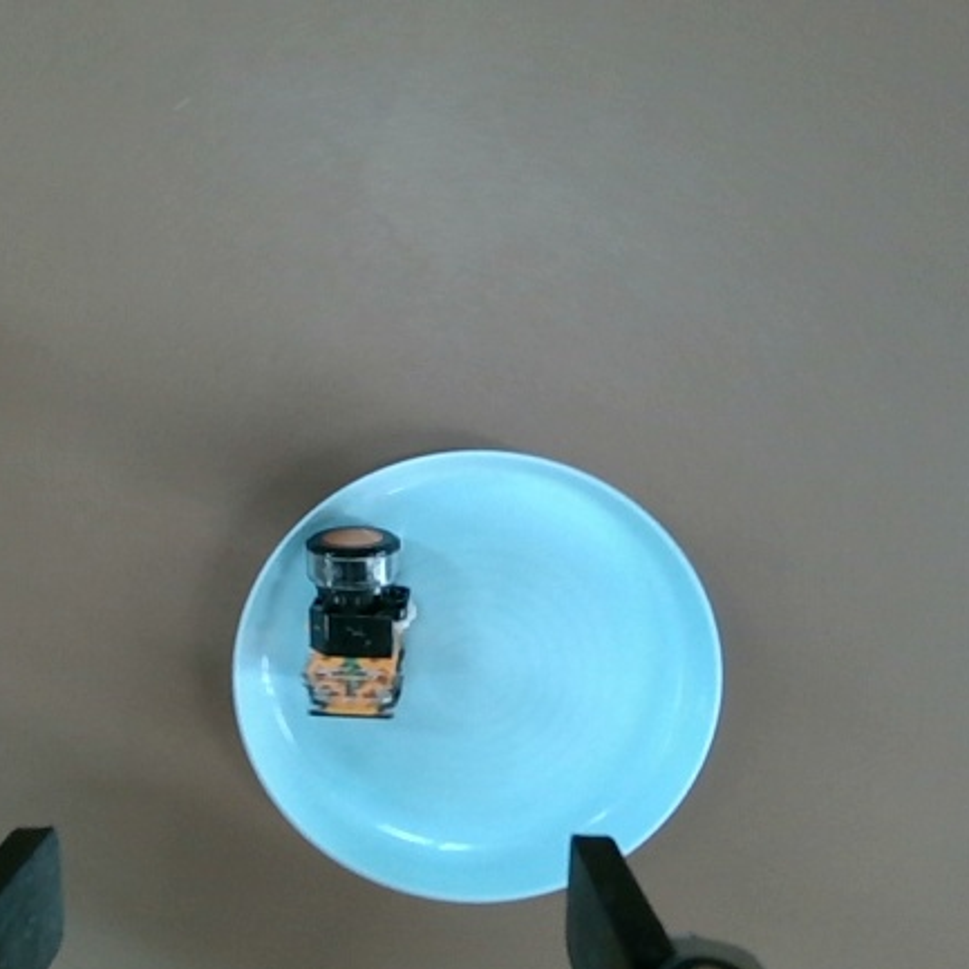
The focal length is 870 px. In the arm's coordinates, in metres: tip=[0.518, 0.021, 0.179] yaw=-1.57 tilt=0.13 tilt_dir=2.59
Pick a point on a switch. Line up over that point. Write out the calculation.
Switch: at (354, 625)
Spot straight below the gripper: (372, 615)
Error right in the picture ≈ -0.006 m
Error up in the picture ≈ -0.004 m
Picture right, in the arm's axes = (cos(yaw), sin(yaw)) = (cos(-1.57), sin(-1.57)) = (0.001, -1.000)
Picture up, in the arm's axes = (-sin(yaw), cos(yaw)) = (1.000, 0.001)
Move = error right · picture right + error up · picture up = -0.006 · (0.001, -1.000) + (-0.004) · (1.000, 0.001) = (-0.004, 0.006) m
New position = tip + move = (0.518, 0.021) + (-0.004, 0.006) = (0.514, 0.027) m
Distance to move = √((-0.004)² + 0.006²) = 0.007 m
Already lined up (within 0.02 m)? 0.007 < 0.02, so yes
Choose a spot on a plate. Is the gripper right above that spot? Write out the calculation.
Plate: at (553, 717)
Spot straight below the gripper: (372, 615)
Error right in the picture ≈ 0.070 m
Error up in the picture ≈ -0.052 m
Picture right, in the arm's axes = (cos(yaw), sin(yaw)) = (cos(-1.57), sin(-1.57)) = (0.001, -1.000)
Picture up, in the arm's axes = (-sin(yaw), cos(yaw)) = (1.000, 0.001)
Move = error right · picture right + error up · picture up = 0.070 · (0.001, -1.000) + (-0.052) · (1.000, 0.001) = (-0.052, -0.070) m
New position = tip + move = (0.518, 0.021) + (-0.052, -0.070) = (0.466, -0.049) m
Distance to move = √((-0.052)² + (-0.070)²) = 0.087 m
Lined up (within 0.02 m)? 0.087 ≥ 0.02, so no
